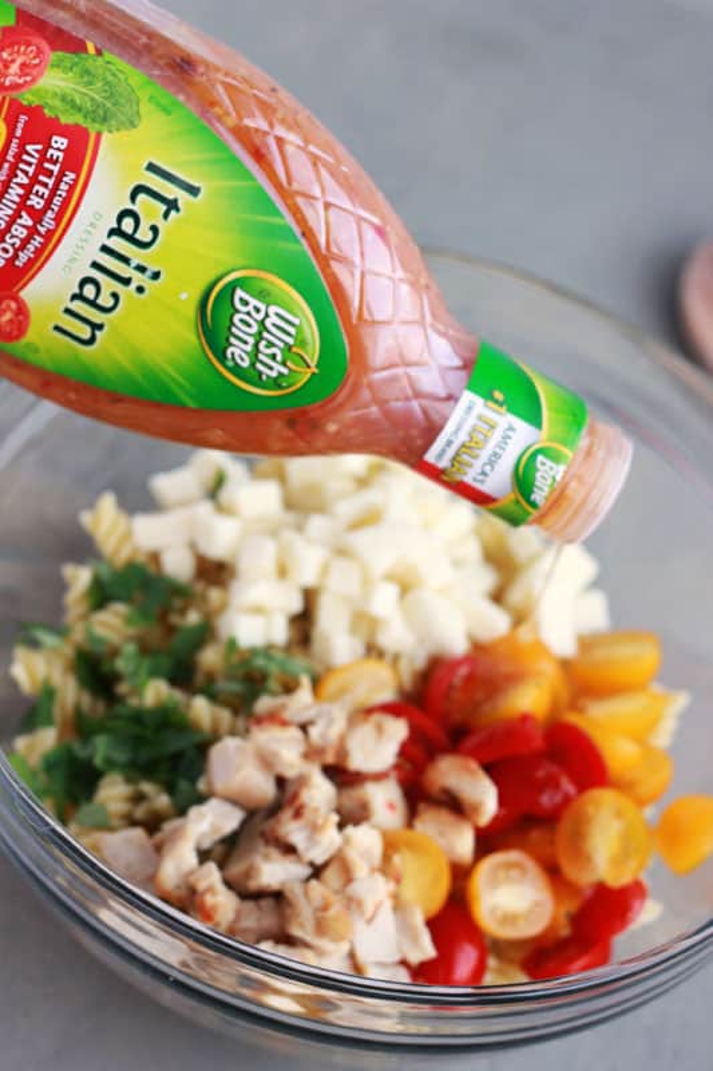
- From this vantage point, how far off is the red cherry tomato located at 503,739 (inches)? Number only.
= 18.9
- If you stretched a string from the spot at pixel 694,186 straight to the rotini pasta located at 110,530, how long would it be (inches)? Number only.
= 10.6
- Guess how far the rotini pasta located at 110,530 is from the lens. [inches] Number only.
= 20.8
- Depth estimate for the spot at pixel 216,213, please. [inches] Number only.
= 16.5
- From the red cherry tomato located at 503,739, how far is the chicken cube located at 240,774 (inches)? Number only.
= 2.8
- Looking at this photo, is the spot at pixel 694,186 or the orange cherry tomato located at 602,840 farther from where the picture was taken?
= spot at pixel 694,186
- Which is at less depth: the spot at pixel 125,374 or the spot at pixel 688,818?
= spot at pixel 125,374
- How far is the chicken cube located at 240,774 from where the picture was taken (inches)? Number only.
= 17.9
